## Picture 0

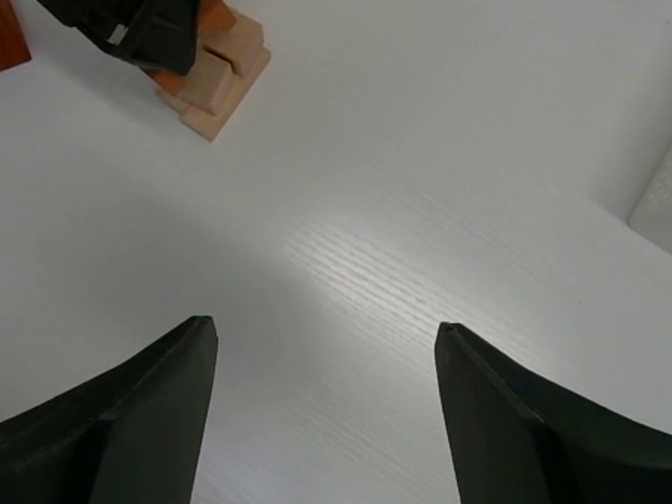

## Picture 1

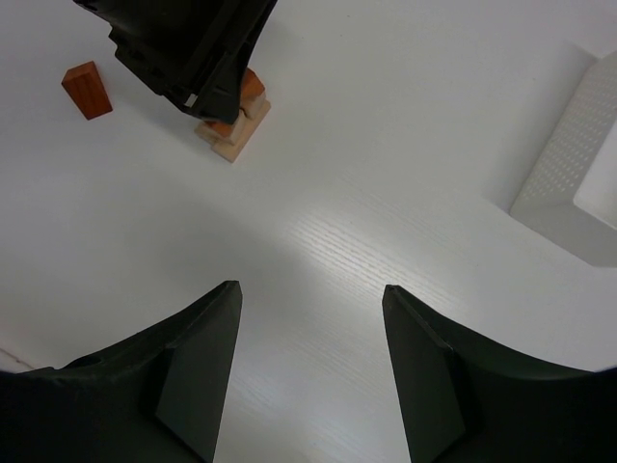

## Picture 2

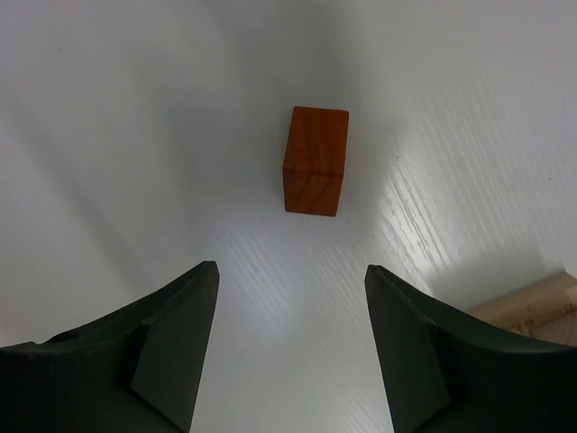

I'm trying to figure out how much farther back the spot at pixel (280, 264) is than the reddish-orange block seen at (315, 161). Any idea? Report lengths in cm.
~4.4 centimeters
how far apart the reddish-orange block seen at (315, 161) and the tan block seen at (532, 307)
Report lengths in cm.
~14.5 centimeters
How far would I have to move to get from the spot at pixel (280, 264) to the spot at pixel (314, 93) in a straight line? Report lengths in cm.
~10.0 centimeters
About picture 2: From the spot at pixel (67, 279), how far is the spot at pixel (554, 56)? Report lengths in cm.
~30.9 centimeters
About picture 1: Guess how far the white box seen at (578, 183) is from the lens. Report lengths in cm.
~32.5 centimeters
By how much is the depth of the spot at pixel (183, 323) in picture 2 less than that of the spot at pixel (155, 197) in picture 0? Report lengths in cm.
30.2 centimeters
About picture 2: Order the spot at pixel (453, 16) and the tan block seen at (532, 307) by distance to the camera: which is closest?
the spot at pixel (453, 16)
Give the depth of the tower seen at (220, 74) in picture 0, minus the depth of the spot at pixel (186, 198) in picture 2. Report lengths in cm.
16.0 centimeters
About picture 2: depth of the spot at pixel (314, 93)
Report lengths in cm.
~18.5 centimeters
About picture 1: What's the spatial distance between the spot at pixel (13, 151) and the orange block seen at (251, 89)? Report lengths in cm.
~26.5 centimeters
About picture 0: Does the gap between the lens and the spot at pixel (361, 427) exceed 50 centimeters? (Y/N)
N
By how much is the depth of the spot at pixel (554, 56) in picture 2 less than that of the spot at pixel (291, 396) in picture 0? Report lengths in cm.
23.9 centimeters
